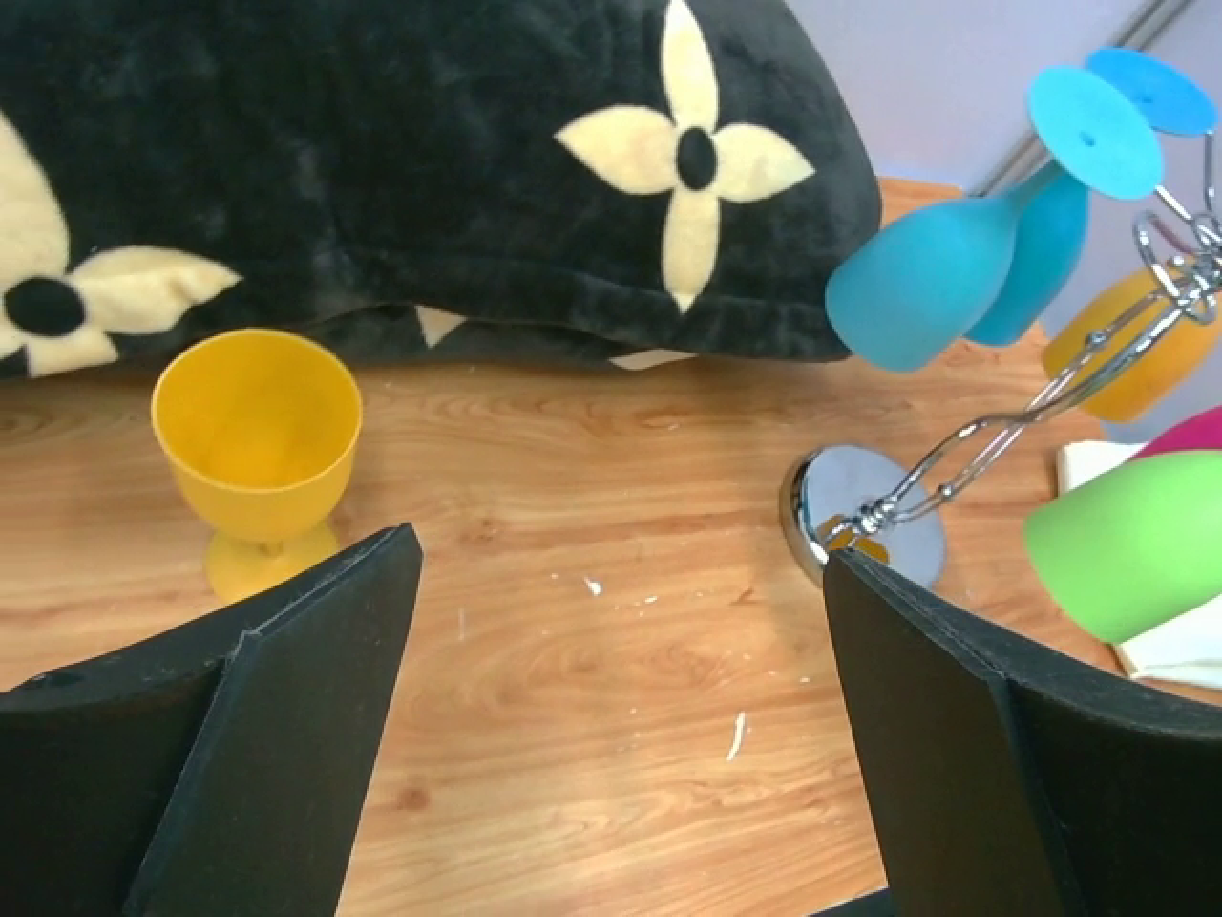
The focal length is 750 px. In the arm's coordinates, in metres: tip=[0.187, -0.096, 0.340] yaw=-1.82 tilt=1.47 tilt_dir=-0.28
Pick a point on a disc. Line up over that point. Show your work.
Disc: at (1083, 119)
Spot straight below the gripper: (426, 809)
Gap right in the picture ≈ 0.218 m
Gap up in the picture ≈ 0.263 m
Picture right, in the arm's axes = (cos(yaw), sin(yaw)) = (cos(-1.82), sin(-1.82)) = (-0.247, -0.969)
Picture up, in the arm's axes = (-sin(yaw), cos(yaw)) = (0.969, -0.247)
Move = gap right × picture right + gap up × picture up = 0.218 × (-0.247, -0.969) + 0.263 × (0.969, -0.247) = (0.201, -0.276) m
New position = tip + move = (0.187, -0.096) + (0.201, -0.276) = (0.388, -0.372) m
Length of the move = √(0.201² + (-0.276)²) = 0.341 m
Lined up to begin with (within 0.02 m)? 0.341 ≥ 0.02, so no
